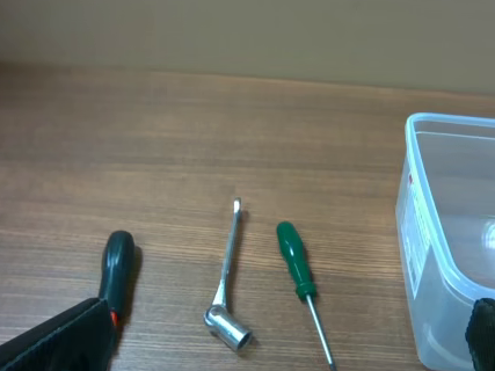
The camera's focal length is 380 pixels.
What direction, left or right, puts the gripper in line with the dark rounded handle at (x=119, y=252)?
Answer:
left
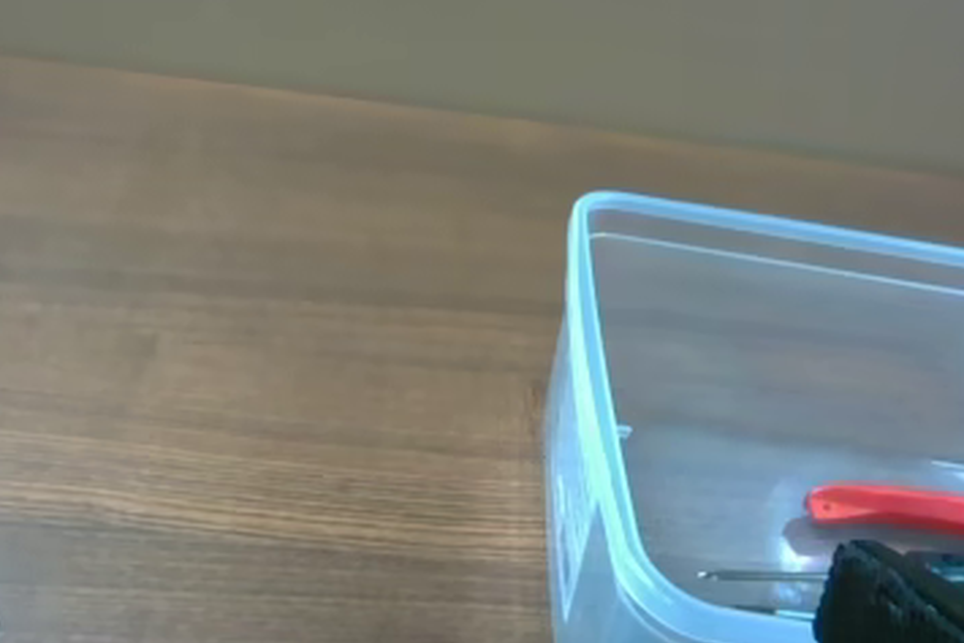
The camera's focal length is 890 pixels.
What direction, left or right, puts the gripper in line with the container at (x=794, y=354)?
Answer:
right
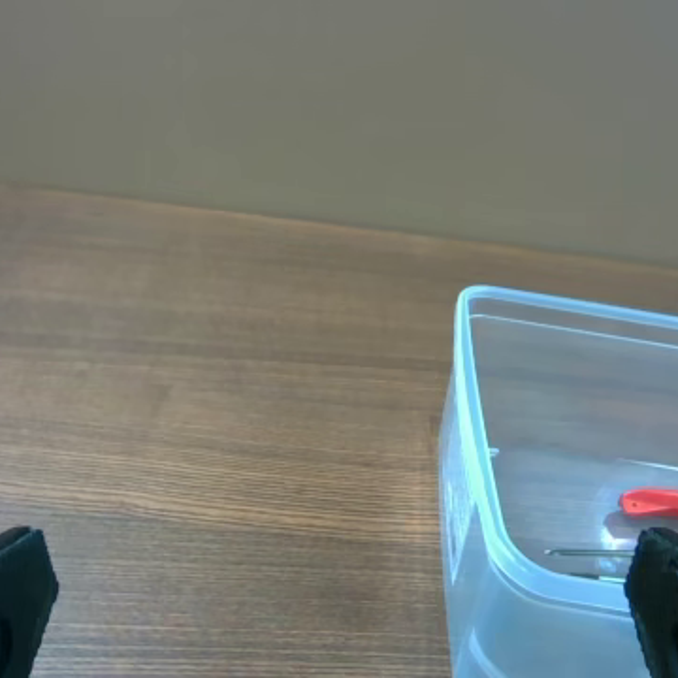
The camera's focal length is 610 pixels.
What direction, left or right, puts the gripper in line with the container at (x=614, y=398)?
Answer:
right
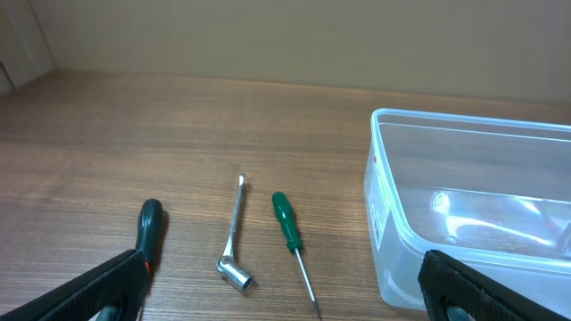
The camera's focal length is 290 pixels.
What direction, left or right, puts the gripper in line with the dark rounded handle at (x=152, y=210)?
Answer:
left
